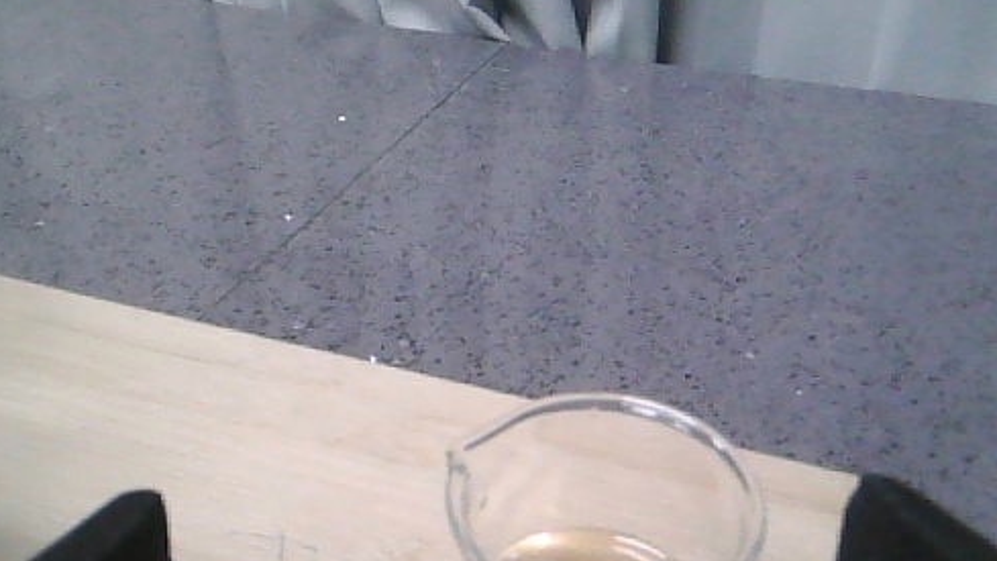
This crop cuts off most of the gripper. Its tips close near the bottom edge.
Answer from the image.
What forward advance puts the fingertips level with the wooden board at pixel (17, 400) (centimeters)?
14.0 cm
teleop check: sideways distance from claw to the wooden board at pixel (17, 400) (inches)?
left 5.1 in
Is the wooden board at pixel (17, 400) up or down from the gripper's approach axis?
down
